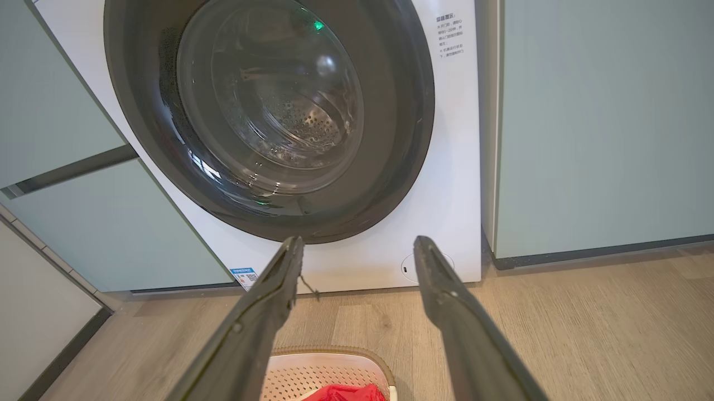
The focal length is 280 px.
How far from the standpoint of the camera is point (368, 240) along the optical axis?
573mm

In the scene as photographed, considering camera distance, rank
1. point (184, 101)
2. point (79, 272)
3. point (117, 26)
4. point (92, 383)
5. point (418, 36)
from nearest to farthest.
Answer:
1. point (418, 36)
2. point (117, 26)
3. point (184, 101)
4. point (92, 383)
5. point (79, 272)

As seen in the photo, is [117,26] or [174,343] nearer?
[117,26]

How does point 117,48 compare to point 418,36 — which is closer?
point 418,36

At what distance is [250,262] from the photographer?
0.665 m

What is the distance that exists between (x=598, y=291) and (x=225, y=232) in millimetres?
806

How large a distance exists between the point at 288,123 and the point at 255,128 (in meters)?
0.064

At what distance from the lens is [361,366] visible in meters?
0.429

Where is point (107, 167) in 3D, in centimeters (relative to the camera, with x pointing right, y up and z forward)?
(-52.1, 6.5, 56.3)

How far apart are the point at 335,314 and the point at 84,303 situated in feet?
2.815

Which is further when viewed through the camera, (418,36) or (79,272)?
(79,272)

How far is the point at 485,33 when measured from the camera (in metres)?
0.360

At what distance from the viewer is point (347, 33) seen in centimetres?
35.2

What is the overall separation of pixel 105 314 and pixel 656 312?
1.492 m

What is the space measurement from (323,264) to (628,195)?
601mm

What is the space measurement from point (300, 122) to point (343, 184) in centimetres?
13.0

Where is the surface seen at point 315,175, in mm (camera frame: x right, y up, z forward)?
(-72, 42, 504)

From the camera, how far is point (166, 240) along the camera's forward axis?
2.224ft

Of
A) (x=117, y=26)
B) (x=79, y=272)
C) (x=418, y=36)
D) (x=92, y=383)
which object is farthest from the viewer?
(x=79, y=272)

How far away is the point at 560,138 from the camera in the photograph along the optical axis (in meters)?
0.425

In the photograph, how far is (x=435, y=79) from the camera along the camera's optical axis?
38.3 centimetres

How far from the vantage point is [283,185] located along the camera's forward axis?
1.738 ft

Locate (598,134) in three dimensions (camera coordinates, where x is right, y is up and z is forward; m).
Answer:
(0.380, 0.100, 0.414)
